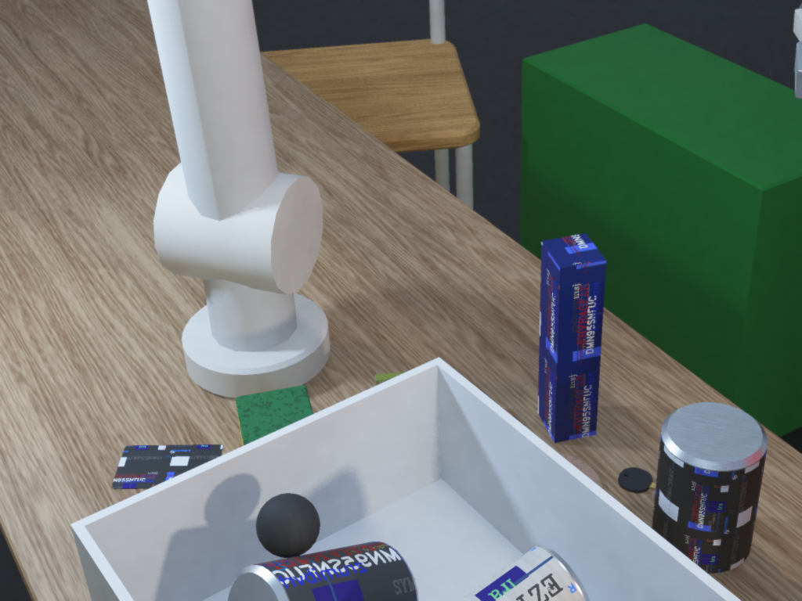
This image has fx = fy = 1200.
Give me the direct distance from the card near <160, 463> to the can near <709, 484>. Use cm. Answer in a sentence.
That's roughly 45.8 cm.
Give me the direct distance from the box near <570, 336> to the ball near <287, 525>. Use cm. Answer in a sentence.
That's roughly 29.7 cm.
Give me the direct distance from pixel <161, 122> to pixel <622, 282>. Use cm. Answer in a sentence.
That's roughly 84.8 cm.
